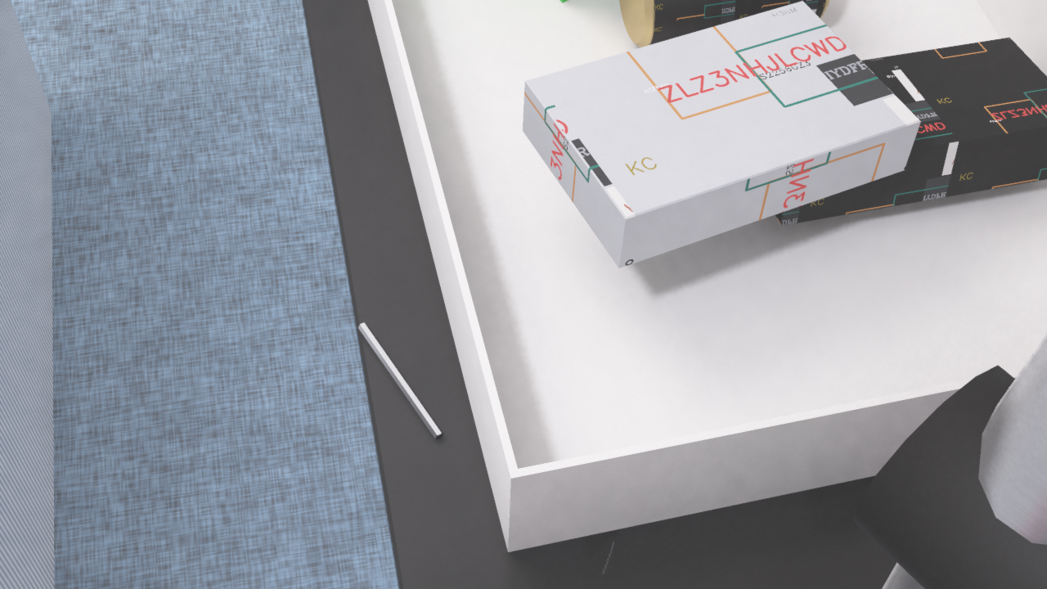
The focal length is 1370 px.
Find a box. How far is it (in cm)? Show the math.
Position in the image: (715, 130)
Edge pixels: (557, 180), (871, 71)
Size in pixels = sqrt((871 - 557)^2 + (180 - 71)^2) = 332 px
Real size ≈ 18.3 cm
Depth = focal length * real size / size in pixels = 1370 * 18.3 / 332 = 75.5 cm
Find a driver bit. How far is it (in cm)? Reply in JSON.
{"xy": [401, 381], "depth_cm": 72.0}
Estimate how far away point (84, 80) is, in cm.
196.2
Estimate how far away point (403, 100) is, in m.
0.784
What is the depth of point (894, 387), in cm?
72.9
